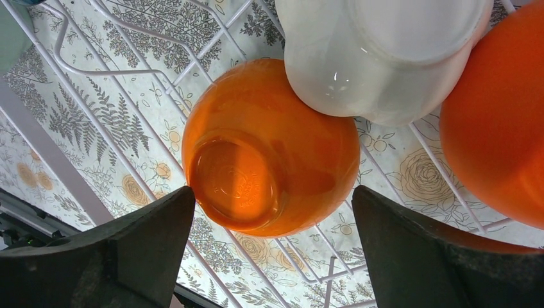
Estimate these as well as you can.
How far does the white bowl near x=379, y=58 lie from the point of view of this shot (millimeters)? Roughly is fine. 111 mm
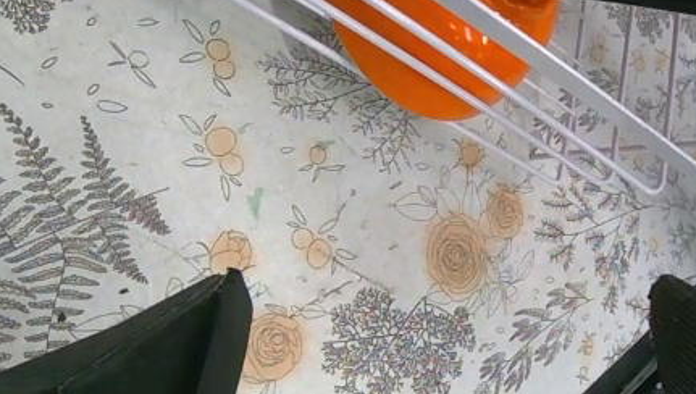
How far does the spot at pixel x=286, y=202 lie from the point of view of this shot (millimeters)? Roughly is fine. 293 mm
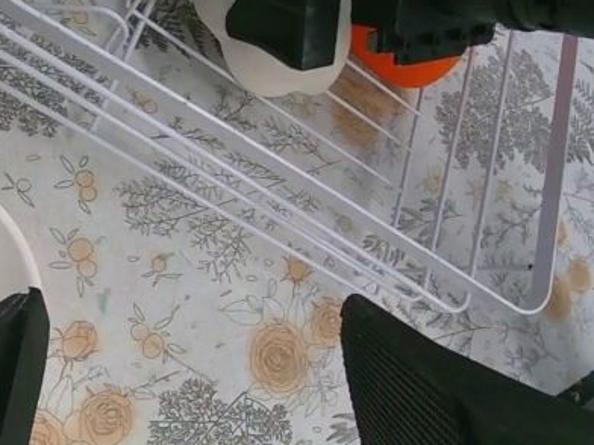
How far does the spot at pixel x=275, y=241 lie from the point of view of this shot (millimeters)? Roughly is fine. 356 mm
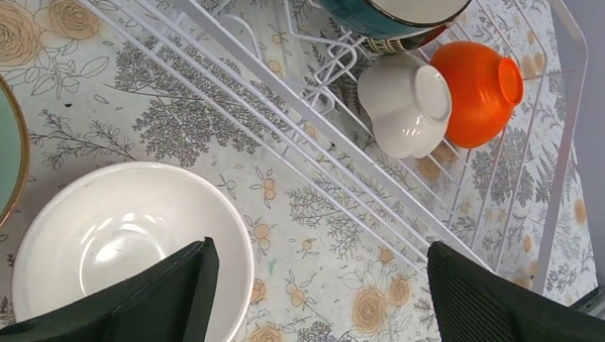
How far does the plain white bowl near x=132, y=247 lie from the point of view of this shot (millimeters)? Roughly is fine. 271 mm
